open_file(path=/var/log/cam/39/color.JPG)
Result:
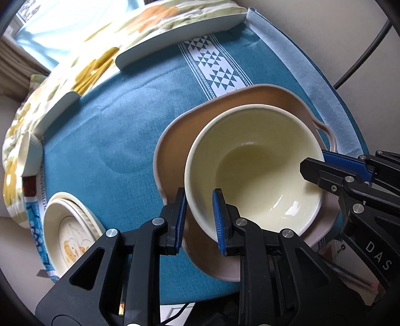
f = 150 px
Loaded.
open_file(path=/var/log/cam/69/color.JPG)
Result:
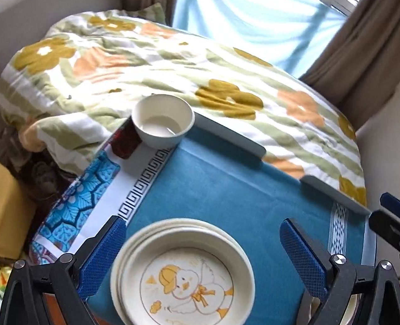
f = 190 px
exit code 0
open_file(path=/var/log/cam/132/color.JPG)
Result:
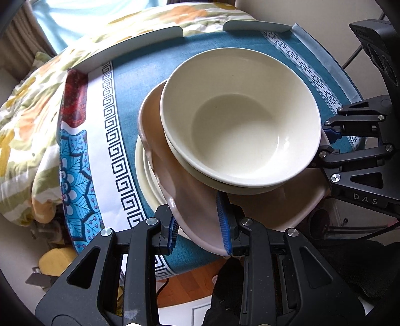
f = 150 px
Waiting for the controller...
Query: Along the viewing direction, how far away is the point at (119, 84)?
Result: 9.5 inches
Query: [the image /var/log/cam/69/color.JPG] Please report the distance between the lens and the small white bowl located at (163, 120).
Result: 15.8 inches
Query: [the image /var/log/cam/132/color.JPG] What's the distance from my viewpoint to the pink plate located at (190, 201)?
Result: 4.2 inches
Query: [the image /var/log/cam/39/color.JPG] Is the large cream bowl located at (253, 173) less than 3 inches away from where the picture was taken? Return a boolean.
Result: false
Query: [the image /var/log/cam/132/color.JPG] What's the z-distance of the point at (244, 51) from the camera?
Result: 4.3 inches
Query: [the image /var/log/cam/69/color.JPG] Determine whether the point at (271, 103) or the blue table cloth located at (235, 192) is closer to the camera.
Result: the blue table cloth located at (235, 192)
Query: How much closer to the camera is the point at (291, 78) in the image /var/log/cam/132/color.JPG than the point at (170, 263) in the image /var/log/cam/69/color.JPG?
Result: 5.7 inches
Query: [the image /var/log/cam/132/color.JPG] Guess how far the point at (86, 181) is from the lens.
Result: 7.2 inches
